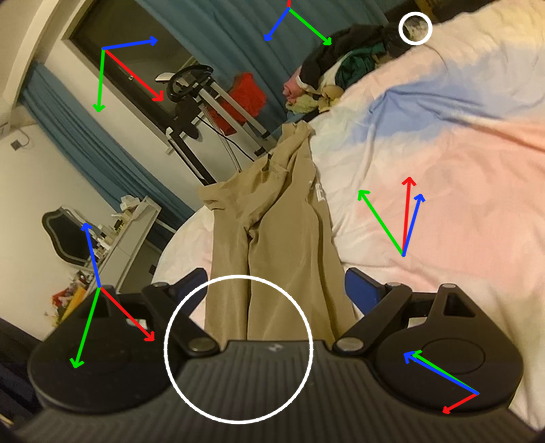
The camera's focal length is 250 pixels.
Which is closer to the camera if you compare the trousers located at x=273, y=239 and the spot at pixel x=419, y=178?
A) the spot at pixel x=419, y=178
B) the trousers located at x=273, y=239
A
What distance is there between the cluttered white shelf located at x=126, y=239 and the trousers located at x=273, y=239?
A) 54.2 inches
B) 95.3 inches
A
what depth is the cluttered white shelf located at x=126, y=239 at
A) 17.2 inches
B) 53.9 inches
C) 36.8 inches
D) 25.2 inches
B
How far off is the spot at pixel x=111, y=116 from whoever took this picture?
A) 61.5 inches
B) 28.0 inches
A
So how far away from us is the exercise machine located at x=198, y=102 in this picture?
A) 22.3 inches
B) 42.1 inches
B
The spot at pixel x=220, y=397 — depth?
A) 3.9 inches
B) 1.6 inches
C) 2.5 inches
B
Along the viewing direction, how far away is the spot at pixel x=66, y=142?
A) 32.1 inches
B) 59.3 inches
B
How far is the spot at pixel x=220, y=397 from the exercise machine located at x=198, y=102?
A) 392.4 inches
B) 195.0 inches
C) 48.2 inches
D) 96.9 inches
C
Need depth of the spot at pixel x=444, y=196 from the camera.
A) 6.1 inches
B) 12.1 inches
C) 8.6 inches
C
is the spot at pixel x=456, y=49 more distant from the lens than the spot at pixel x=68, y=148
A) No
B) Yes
A
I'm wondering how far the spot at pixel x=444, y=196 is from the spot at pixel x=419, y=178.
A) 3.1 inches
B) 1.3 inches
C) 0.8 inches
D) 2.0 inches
D
